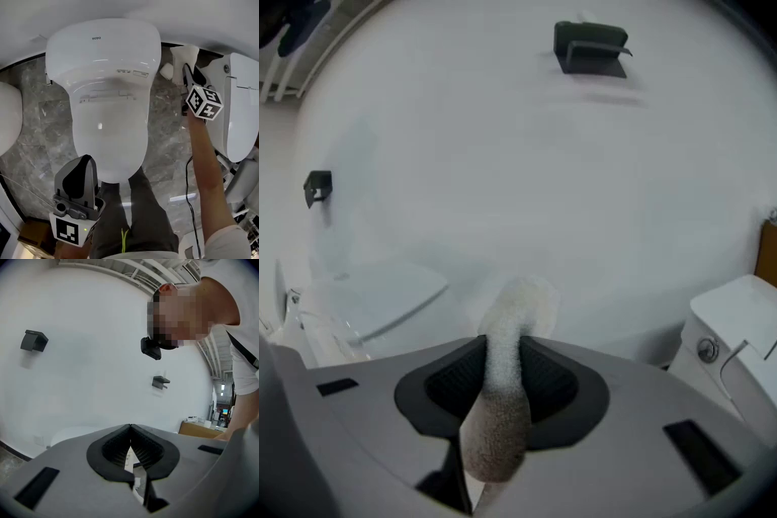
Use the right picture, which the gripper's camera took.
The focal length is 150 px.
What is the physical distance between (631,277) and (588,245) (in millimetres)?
167

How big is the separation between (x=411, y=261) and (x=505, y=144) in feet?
1.467

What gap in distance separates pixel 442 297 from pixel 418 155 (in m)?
0.438

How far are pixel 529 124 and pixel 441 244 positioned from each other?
394 millimetres

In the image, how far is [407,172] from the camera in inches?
13.89

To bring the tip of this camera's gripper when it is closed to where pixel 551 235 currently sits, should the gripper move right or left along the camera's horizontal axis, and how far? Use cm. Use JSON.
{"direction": "right", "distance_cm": 10.0}

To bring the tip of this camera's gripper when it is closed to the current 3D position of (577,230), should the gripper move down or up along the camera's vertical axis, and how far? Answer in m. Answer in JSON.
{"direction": "up", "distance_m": 0.122}

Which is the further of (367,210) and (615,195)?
(367,210)

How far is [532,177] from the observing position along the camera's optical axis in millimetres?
340

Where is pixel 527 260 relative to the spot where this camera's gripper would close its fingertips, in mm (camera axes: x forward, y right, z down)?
(286, 44, -50)

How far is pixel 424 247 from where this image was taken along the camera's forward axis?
1.346ft

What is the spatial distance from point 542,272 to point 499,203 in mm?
205

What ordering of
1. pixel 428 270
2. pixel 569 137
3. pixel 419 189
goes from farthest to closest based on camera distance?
pixel 428 270, pixel 419 189, pixel 569 137

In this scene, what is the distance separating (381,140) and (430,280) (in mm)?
529

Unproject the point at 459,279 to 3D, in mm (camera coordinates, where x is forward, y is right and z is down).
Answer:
(423, -170, 61)

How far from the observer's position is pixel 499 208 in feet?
1.198

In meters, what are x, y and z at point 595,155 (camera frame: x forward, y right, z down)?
(0.313, 0.193, -0.249)

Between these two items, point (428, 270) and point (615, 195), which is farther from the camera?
point (428, 270)

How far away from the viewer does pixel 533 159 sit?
1.075ft

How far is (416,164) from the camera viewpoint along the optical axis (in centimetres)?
34.5

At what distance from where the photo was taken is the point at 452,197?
36.6cm

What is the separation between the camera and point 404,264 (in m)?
0.435

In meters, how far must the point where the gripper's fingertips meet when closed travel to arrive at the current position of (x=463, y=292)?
0.359

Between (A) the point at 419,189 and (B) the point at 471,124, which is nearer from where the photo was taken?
(B) the point at 471,124

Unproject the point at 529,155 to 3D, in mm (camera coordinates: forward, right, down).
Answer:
(326, 32, -245)

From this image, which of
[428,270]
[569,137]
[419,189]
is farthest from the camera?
[428,270]

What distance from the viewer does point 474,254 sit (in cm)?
40.1
